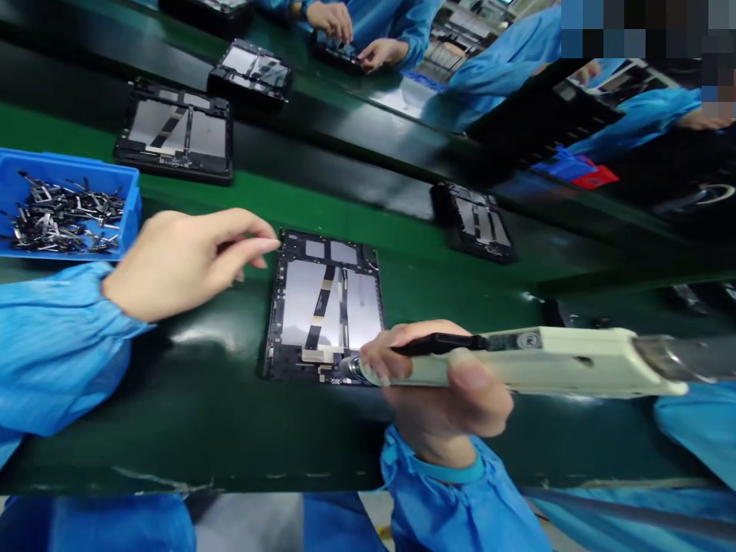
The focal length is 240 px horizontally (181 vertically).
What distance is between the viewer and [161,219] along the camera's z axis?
0.105 metres

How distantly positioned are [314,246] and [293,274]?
6.8 cm

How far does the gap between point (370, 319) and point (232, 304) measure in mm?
173

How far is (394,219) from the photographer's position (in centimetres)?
52.3

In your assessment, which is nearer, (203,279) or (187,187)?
(203,279)

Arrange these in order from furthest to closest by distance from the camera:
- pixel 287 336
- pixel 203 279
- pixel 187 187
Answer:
pixel 187 187, pixel 287 336, pixel 203 279

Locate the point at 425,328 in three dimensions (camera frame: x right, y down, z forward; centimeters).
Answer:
(3.4, 4.6, 18.5)

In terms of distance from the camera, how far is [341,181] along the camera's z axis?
1.759 ft

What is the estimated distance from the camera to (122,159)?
219 mm

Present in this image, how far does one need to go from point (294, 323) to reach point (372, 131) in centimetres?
76.4

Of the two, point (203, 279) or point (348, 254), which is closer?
point (203, 279)

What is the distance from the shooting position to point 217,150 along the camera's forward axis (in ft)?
1.028

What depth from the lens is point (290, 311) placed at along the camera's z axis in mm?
261

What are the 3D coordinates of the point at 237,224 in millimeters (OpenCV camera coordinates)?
(-74, -41, 128)

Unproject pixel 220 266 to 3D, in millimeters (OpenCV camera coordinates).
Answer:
(-87, -8, 129)

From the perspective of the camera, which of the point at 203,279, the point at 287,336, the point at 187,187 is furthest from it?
the point at 187,187

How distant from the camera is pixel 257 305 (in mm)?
271

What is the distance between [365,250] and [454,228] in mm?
273

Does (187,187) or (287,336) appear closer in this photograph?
(287,336)

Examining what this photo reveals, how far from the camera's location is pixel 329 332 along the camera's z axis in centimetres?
28.3

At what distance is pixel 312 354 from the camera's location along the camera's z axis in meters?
0.256

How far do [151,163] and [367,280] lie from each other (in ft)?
1.180

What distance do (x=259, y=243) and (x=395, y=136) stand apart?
32.08 inches
